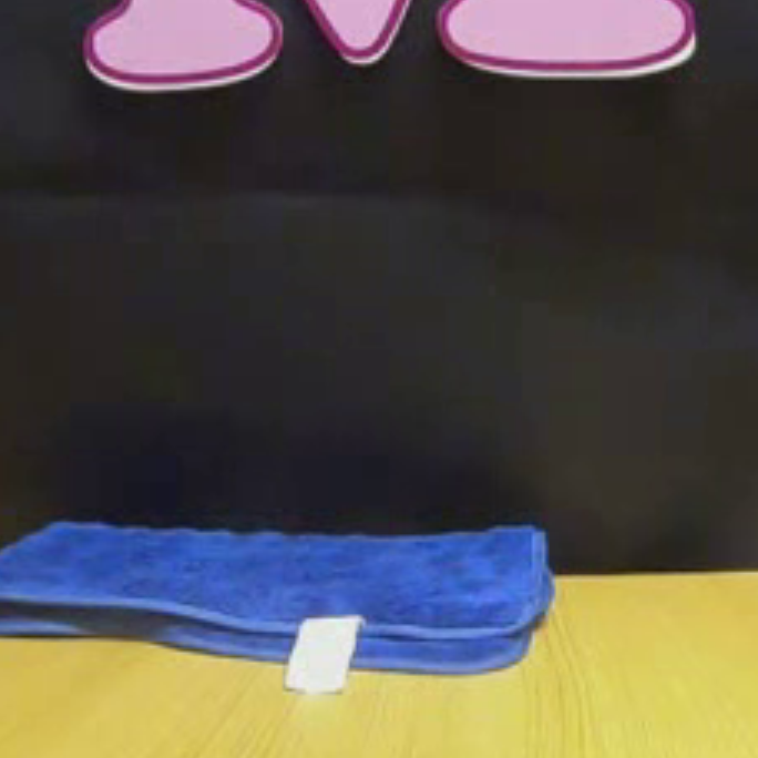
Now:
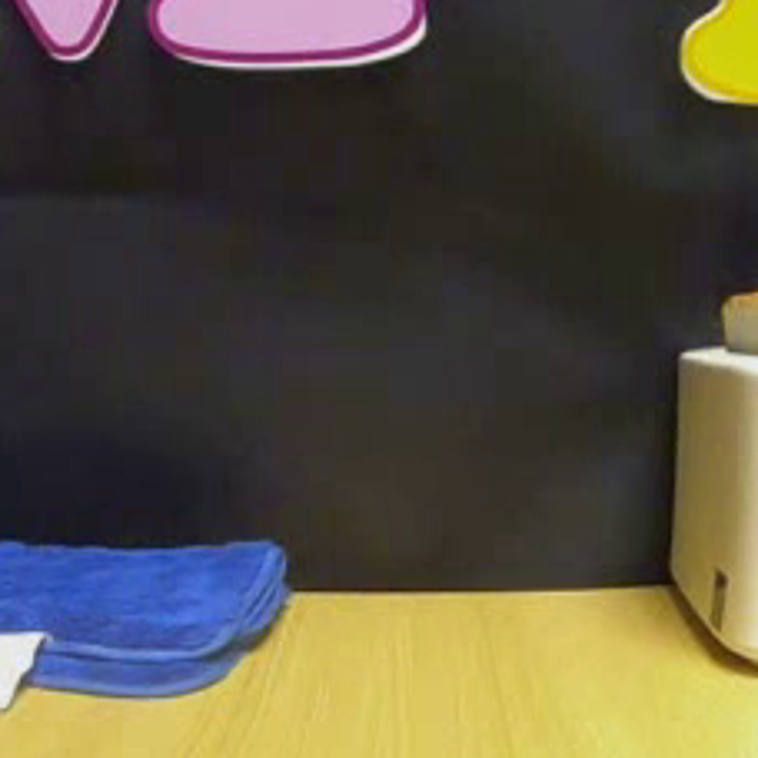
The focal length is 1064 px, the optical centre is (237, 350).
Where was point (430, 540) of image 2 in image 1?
[677, 524]
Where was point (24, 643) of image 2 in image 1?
[343, 626]
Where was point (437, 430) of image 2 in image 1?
[690, 420]
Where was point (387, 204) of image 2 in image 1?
[655, 207]
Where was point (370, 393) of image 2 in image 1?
[633, 385]
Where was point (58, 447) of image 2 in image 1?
[331, 437]
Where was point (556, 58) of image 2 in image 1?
out of view
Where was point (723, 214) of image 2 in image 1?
out of view
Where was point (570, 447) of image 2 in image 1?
out of view
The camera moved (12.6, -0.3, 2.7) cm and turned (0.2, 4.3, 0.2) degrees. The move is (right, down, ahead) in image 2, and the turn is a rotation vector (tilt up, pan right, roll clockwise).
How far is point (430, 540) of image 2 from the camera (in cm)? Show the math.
Same point in image 1: (677, 524)
Lens distortion: too large to triangulate
Depth by eye ~ 67.2 cm
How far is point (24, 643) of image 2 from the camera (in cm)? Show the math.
Same point in image 1: (343, 626)
Lens distortion: too large to triangulate
Depth by eye ~ 53.9 cm
